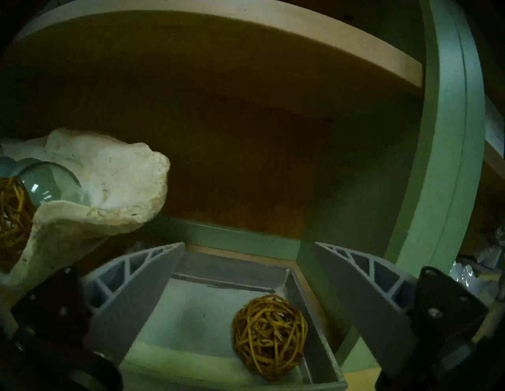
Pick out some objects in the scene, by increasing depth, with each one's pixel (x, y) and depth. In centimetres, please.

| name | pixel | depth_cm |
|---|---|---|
| brown wicker ball | [270, 333] | 16.6 |
| gray rectangular tray | [185, 343] | 20.0 |

